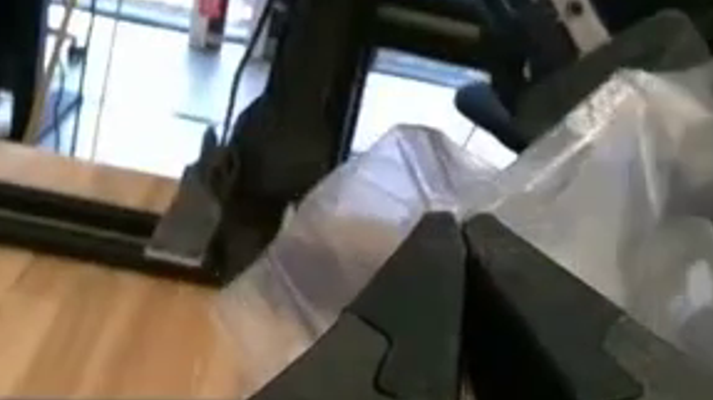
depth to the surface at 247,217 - 0.706 m
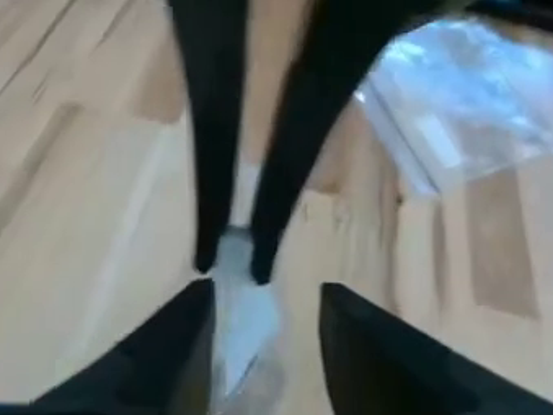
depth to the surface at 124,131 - 0.372 m
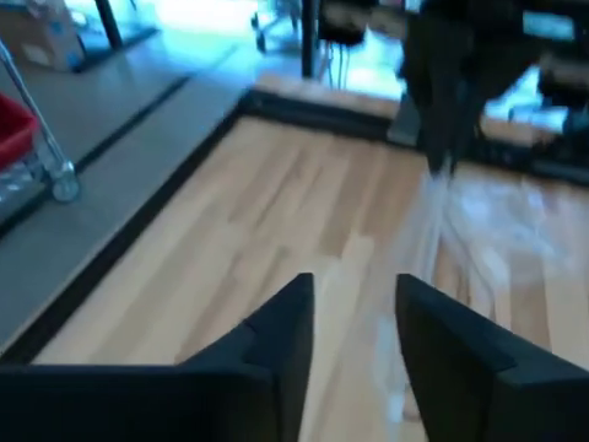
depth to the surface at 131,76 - 2.663 m
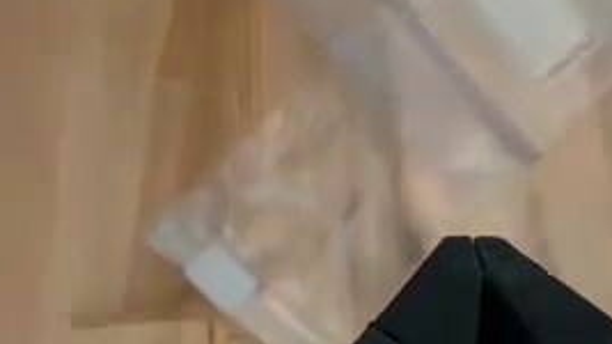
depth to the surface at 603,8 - 0.200 m
